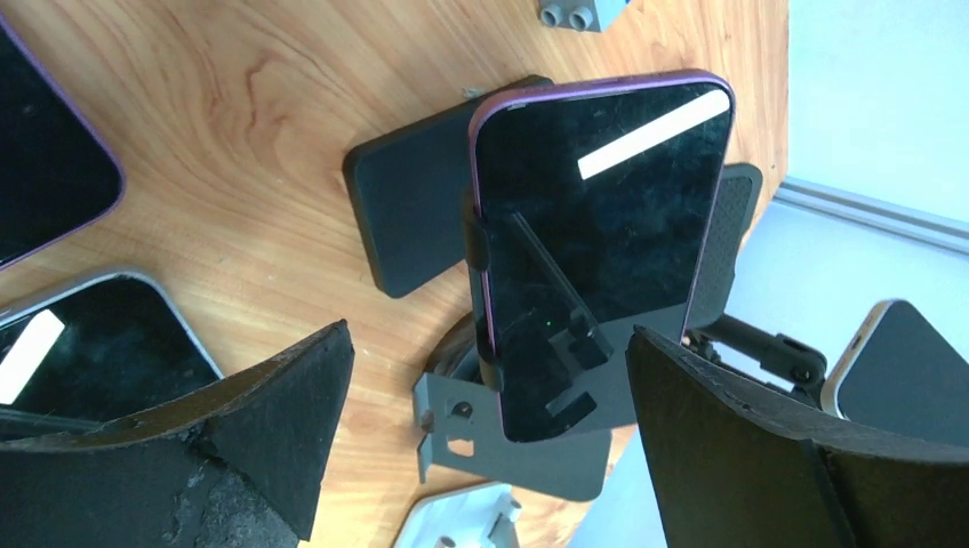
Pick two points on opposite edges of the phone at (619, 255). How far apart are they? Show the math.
Physical span ≈ 6.7 cm
Edge pixels: (487, 258), (699, 254)
Span in pixels = √((699 − 487)² + (258 − 254)²) = 212 px
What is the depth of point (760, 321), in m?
0.655
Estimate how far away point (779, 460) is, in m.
0.072
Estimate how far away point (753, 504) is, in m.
0.079
